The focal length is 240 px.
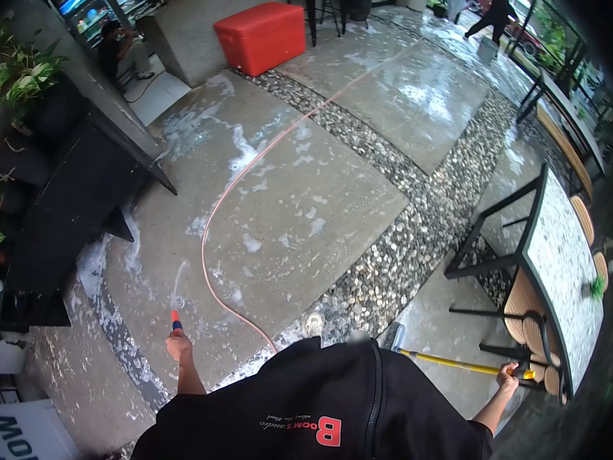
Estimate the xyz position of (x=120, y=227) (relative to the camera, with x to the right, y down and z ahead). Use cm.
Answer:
(-146.5, -4.2, 143.8)

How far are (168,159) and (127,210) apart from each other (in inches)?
20.88

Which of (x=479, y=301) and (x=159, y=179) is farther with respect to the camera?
(x=159, y=179)

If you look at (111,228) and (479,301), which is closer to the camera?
(479,301)

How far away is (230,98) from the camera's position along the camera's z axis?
1.683 meters

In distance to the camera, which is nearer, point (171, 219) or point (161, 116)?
point (171, 219)

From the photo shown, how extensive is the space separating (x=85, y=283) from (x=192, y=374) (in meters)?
1.948

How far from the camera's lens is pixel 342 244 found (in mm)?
1345

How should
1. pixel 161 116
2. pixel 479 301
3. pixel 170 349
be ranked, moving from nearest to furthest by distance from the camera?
pixel 170 349, pixel 479 301, pixel 161 116

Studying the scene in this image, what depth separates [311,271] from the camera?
1.298 metres

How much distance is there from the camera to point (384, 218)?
138.3 centimetres

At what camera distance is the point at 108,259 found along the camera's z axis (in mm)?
1374

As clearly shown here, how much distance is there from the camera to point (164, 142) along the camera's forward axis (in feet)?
5.245

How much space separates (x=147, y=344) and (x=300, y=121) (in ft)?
6.319

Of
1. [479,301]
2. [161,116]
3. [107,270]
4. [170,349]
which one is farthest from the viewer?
[161,116]

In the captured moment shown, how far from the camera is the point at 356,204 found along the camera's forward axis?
1412 millimetres

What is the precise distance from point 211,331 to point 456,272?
1.572 m

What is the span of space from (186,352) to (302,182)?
1204mm

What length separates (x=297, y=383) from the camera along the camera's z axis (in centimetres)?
23.0

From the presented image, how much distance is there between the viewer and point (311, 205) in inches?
55.58

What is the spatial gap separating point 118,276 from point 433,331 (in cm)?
221.2

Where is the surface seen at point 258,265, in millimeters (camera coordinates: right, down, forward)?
(-276, 206, 1330)

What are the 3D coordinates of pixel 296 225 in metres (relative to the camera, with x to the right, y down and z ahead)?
(-0.058, -0.023, 1.382)
